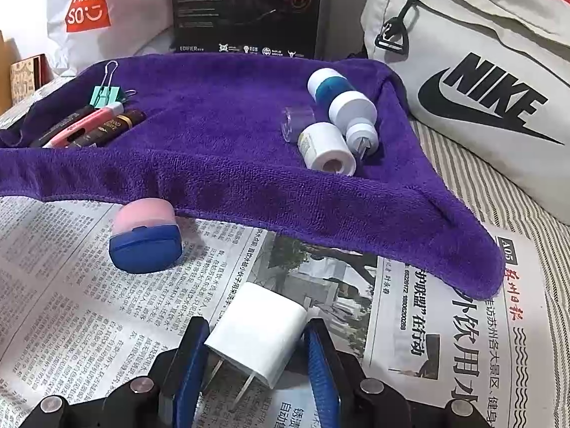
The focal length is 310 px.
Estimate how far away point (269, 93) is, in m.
0.271
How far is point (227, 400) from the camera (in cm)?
10.7
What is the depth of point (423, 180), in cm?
13.4
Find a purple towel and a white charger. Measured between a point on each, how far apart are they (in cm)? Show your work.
Purple towel: at (230, 115), depth ~ 24.0 cm
White charger: at (260, 328), depth ~ 10.5 cm
Difference across the image ~ 14.1 cm
Depth difference = 24.0 - 10.5 = 13.5 cm
Distance = sqrt(difference across the image**2 + depth difference**2) = sqrt(14.1**2 + 13.5**2) = 19.5 cm
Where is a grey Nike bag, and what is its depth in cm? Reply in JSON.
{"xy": [471, 68], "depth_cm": 18.4}
